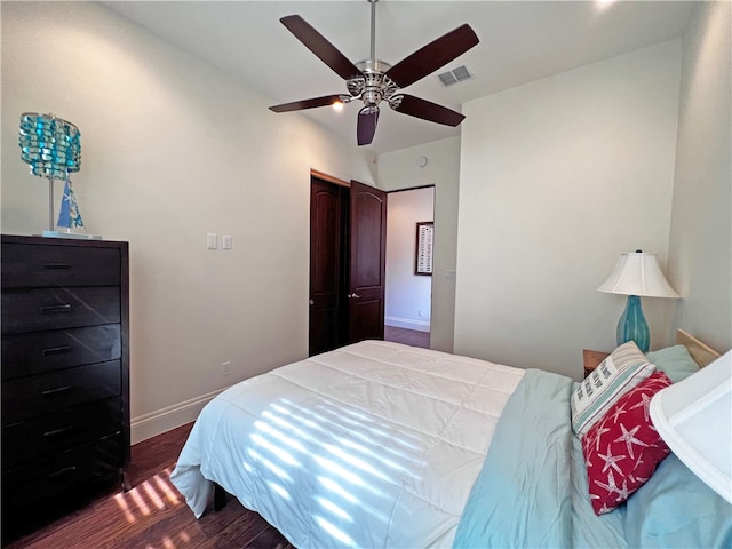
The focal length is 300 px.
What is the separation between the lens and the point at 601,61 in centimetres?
227

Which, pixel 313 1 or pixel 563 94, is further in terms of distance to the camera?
pixel 563 94

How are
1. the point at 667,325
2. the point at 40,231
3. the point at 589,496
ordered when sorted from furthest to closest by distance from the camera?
the point at 667,325 > the point at 40,231 > the point at 589,496

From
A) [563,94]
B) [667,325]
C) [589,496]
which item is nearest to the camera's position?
[589,496]

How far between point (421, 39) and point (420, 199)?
3920mm

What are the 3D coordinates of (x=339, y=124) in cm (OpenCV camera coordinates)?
(-30, -166, 334)

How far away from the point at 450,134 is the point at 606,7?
5.96 ft

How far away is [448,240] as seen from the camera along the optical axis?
372 cm

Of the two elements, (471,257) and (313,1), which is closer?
(313,1)

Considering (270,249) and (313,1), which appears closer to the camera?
(313,1)

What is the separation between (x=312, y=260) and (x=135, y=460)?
2289mm

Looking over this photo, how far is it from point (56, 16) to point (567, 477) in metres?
3.18

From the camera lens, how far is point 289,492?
1.07 metres

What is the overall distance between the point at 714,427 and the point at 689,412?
0.04 metres

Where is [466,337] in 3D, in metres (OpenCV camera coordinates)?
(0.97, 0.62, 2.93)

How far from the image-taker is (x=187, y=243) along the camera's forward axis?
2305mm

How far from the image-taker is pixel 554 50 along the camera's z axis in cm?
216

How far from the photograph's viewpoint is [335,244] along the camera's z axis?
3.88 meters

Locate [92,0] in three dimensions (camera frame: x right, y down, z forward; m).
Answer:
(-1.62, -1.62, 1.79)

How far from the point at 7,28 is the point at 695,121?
3.70 meters

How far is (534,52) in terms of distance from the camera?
2176 millimetres

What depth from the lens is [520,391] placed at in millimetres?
1450

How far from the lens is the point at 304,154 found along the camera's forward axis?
3205 millimetres
